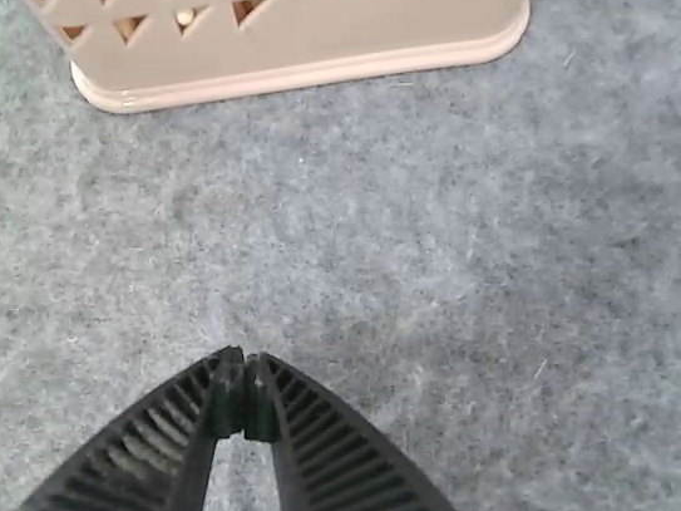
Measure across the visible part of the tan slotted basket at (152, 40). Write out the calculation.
True span ≈ 13.5 cm
Edge pixels: (60, 42), (516, 42)
Span in the image = 516 − 60 = 456 px
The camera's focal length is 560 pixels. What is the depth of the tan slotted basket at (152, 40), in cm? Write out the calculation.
Distance = focal length × true span ÷ span in the image = 560 × 13.5 ÷ 456 = 16.6 cm
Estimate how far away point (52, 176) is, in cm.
17.9
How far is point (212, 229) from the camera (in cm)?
17.0
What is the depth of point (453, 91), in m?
0.176
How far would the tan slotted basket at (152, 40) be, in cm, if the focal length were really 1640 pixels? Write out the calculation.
Distance = focal length × true span ÷ span in the image = 1640 × 13.5 ÷ 456 = 48.6 cm
